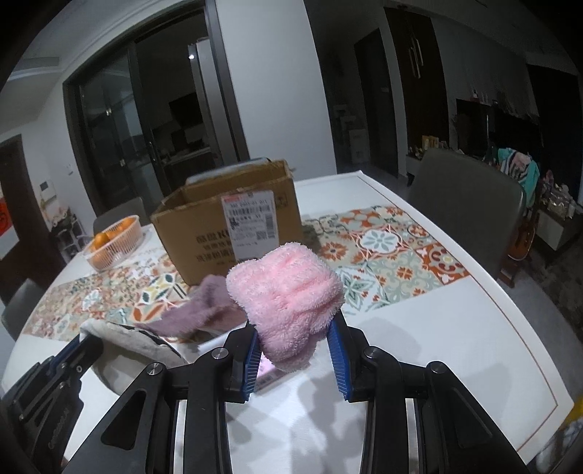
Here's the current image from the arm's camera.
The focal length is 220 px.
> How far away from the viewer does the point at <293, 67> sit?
1102 millimeters
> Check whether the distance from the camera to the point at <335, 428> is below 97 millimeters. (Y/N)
N
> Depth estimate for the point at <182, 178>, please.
3186 millimeters
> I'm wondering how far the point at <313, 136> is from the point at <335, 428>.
1556 millimeters
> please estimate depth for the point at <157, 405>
46 millimeters
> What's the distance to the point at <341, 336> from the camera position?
87 millimeters
